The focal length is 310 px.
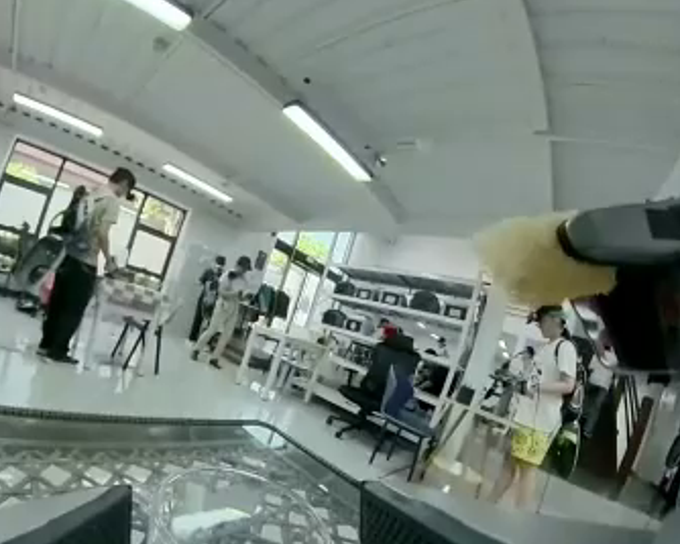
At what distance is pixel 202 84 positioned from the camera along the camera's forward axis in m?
2.681

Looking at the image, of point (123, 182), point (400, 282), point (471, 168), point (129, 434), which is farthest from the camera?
point (400, 282)

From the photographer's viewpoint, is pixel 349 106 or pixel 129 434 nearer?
pixel 129 434

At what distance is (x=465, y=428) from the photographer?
8.161 ft

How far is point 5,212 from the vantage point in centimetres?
301.0

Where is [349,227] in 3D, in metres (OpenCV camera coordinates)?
(0.152, -0.709, 5.023)

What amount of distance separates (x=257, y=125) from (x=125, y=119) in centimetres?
164.0

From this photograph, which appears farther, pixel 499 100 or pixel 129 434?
pixel 499 100

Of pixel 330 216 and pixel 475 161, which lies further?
pixel 330 216

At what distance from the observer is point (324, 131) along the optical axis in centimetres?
261.9

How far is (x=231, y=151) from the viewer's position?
382.3 centimetres

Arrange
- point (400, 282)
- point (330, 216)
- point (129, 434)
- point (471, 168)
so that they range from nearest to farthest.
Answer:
point (129, 434)
point (471, 168)
point (400, 282)
point (330, 216)

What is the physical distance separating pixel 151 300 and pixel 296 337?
1.639 m

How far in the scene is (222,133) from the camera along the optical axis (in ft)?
11.319

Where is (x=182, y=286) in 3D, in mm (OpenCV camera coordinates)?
(-2743, 178, 4929)

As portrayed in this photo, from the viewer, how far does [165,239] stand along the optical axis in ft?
16.688

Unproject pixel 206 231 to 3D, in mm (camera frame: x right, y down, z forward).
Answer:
(-2411, -830, 5371)

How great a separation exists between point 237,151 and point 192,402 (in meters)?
3.136

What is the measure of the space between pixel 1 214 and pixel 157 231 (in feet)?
8.902

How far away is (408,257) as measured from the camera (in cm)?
678.4

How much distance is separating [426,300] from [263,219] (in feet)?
10.919

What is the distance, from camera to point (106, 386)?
5.574ft

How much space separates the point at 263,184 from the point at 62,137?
133.72 inches
